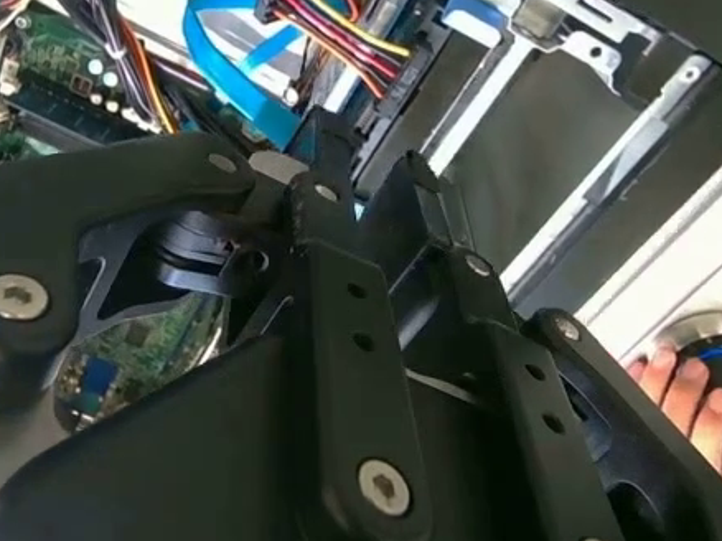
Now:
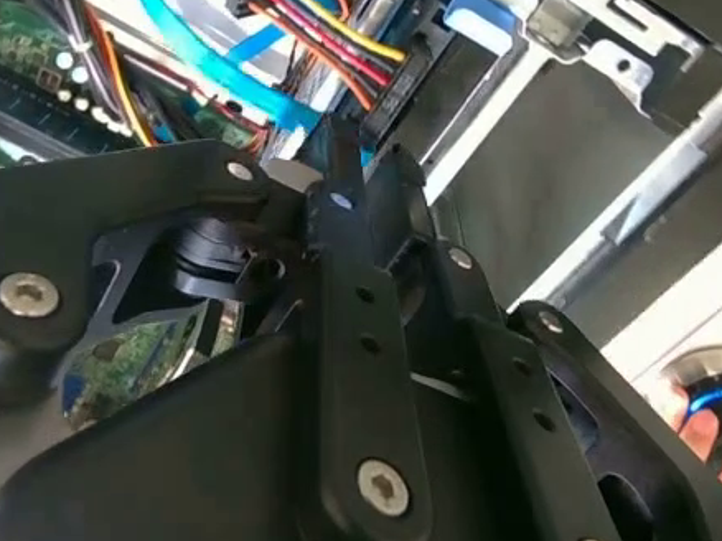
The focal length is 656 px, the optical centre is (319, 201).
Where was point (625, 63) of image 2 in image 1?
[597, 50]
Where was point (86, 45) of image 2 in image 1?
[121, 53]
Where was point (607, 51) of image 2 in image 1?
[581, 41]
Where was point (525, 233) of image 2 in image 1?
[521, 206]
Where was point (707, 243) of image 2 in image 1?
[674, 201]
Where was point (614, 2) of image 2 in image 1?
[583, 0]
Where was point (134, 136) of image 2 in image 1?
[163, 132]
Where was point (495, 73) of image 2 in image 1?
[487, 62]
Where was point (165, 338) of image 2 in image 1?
[193, 320]
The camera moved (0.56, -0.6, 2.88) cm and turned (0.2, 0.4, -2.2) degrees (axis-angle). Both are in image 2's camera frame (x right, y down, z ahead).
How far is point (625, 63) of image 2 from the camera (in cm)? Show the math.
Same point in image 1: (597, 50)
Lens distortion: small
Without the rotation = (597, 50) rotated by (-0.2, -0.4, 2.2) degrees = (597, 64)
Disparity in x = 597 - 625 = -28 px
Pixels from centre = 597 - 319 = 278 px
Depth = (focal length * move right - pixels from centre * move ahead) / disparity = (656 * 0.56 - 278 * 2.88) / (-28) = (367.36 - 800.64) / (-28) = -433.28 / (-28) = 15.5 cm
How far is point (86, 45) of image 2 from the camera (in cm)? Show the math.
Same point in image 1: (121, 53)
Lens distortion: small
Without the rotation = (121, 53) rotated by (-0.2, -0.4, 2.2) degrees = (122, 48)
Disparity in x = 122 - 86 = 36 px
Pixels from centre = 122 - 319 = -197 px
Depth = (focal length * move right - pixels from centre * move ahead) / disparity = (656 * 0.56 - (-197) * 2.88) / 36 = (367.36 - (-567.36)) / 36 = 934.72 / 36 = 26.0 cm
